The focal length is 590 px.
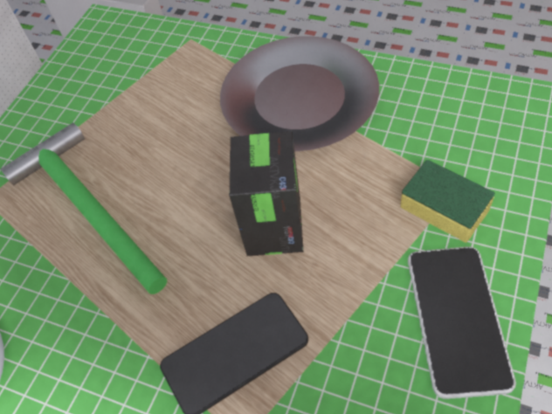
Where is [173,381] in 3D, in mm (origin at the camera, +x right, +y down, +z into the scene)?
(-103, 175, 599)

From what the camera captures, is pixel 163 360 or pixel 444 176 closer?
pixel 163 360

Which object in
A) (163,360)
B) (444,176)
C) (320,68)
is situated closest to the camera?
(163,360)

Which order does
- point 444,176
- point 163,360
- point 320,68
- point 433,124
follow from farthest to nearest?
point 320,68 → point 433,124 → point 444,176 → point 163,360

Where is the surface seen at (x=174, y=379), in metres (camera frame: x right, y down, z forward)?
(-0.103, 0.174, 0.599)

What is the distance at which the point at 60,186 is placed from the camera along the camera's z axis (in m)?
0.744

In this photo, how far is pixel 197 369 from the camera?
23.74 inches

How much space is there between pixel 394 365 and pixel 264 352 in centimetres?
13.1

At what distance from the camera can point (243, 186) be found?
58.4 centimetres

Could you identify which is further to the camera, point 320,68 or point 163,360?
point 320,68

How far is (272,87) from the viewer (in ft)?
2.703

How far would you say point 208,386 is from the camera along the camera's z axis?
592 millimetres

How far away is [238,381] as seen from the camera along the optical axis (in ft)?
1.941

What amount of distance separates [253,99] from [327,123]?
112 mm

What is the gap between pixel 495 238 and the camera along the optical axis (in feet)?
2.170

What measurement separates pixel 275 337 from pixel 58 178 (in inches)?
13.65

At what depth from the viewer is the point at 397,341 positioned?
1.989 ft

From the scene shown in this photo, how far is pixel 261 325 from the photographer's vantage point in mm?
623

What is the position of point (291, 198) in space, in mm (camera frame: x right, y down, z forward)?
(15, -8, 588)

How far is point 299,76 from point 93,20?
0.371m

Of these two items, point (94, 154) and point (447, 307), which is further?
point (94, 154)

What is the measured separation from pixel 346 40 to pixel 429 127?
1.337 meters

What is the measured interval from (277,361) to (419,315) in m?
0.153
